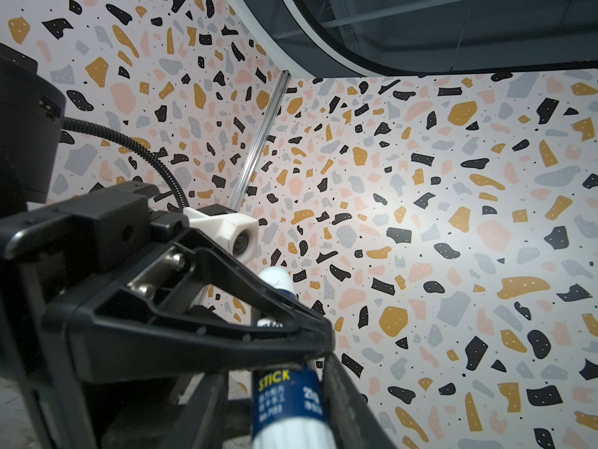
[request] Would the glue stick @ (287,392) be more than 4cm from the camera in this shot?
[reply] yes
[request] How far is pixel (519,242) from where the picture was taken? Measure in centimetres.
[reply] 54.5
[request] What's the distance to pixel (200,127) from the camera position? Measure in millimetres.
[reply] 742
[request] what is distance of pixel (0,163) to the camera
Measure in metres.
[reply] 0.099
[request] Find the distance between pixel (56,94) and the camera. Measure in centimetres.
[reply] 11.9
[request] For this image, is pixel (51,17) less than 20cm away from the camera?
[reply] no
